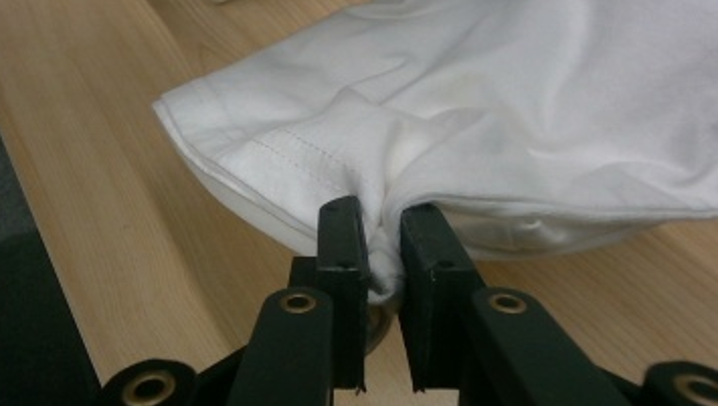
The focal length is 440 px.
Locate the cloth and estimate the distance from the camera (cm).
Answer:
(516, 91), 14.8 cm

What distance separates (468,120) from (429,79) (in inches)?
0.90

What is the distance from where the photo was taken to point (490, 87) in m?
0.15

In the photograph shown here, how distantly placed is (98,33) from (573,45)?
29.0 centimetres

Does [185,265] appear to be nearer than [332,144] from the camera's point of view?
No

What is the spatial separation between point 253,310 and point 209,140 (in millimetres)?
90

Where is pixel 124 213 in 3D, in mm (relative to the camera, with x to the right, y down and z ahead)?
(-120, 5, 217)

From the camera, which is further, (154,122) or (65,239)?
(154,122)

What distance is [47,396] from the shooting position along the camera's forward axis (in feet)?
0.82

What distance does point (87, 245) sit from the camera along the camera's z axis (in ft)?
0.68

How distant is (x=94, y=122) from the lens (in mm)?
247

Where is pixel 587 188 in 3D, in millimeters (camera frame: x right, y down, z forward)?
(62, -4, 122)

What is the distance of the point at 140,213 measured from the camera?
218 millimetres

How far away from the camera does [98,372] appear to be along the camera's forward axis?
0.581ft

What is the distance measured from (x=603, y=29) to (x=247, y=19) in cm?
23.1

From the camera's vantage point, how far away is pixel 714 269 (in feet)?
0.74

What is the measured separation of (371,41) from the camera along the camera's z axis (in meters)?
0.17

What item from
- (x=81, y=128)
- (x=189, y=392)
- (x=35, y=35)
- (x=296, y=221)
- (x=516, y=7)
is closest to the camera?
(x=189, y=392)
